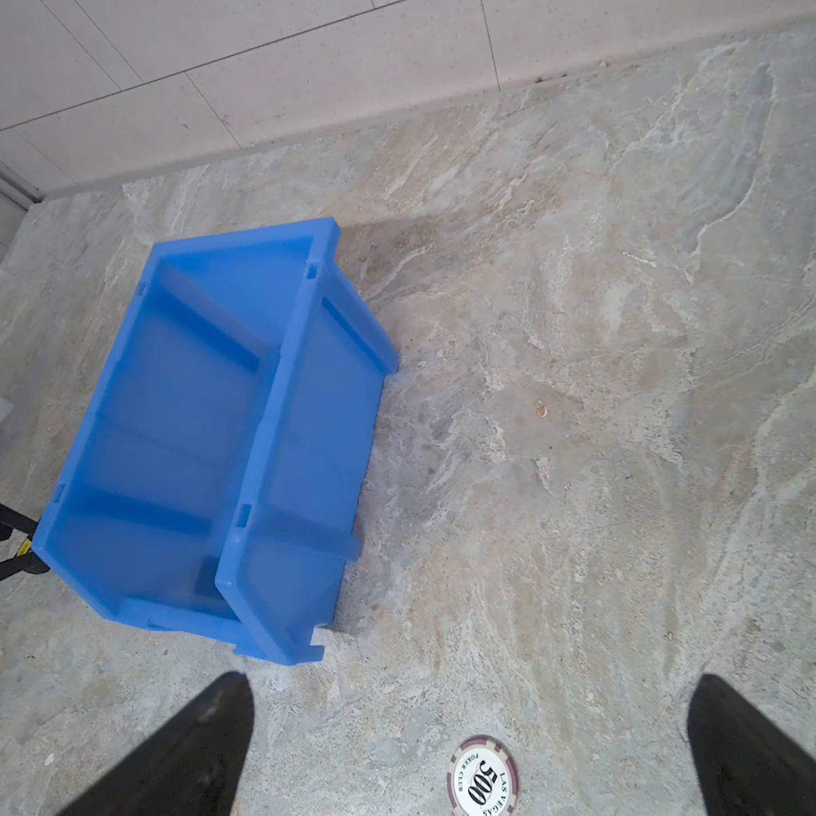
- Find: distance between gripper tips and the poker chip.
A: 20.7cm
B: 29.6cm
C: 14.4cm
- A
- Given the gripper's current pointing direction, how far ahead of the fingertips is the bin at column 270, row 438?
A: 76.6cm
B: 25.4cm
C: 14.7cm
D: 44.1cm
- C
- How far to the side of the end effector does the bin lie?
A: right by 10.6cm
B: left by 10.6cm
- B
